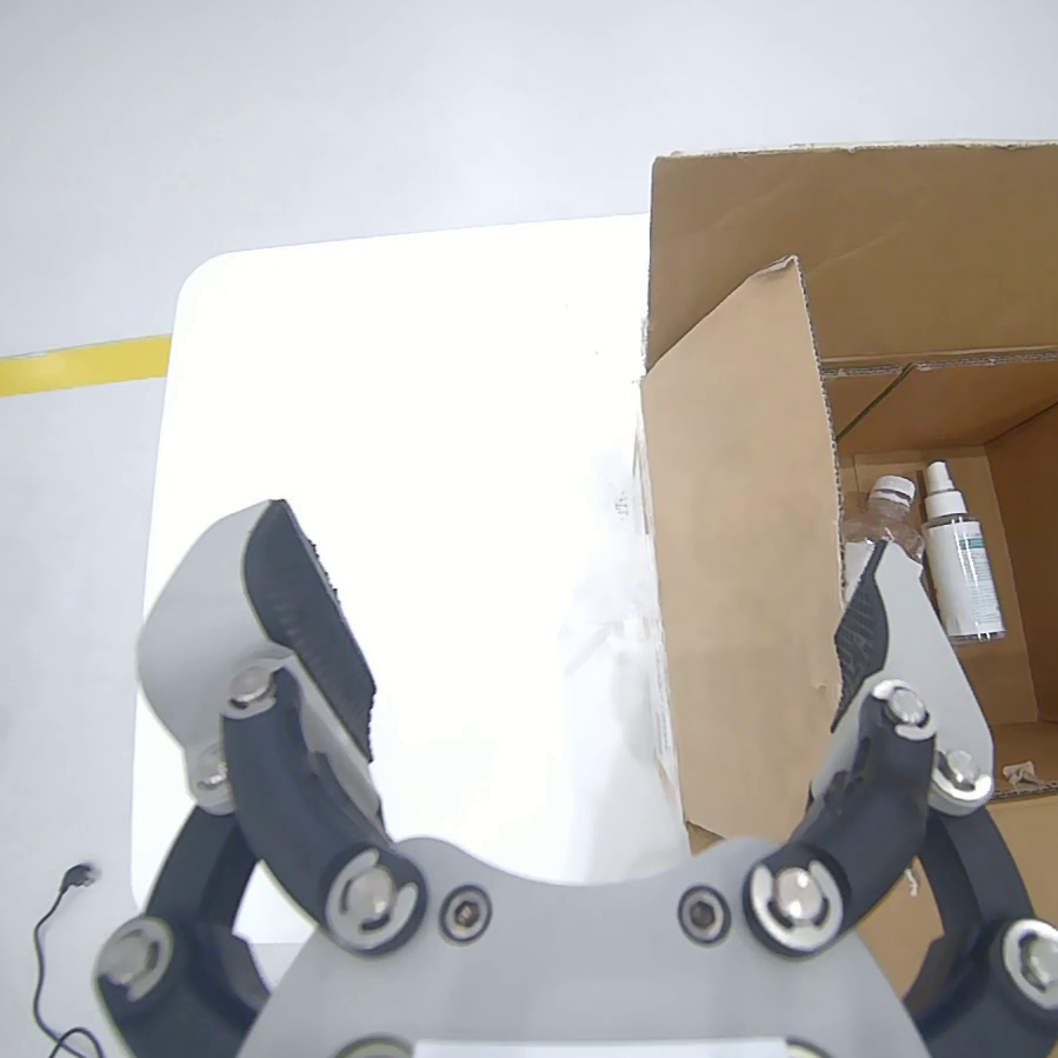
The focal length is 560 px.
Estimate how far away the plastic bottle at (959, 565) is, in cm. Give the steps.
Physical size ≈ 13.7 cm
Opposite edges: (935, 462), (977, 640)
Size in pixels = √((977 − 935)² + (640 − 462)²) = 183 px
Depth = focal length × physical size / size in pixels = 560 × 13.7 / 183 = 41.9 cm
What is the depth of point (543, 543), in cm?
46.3
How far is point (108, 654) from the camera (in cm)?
104.9
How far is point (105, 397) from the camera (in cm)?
117.9
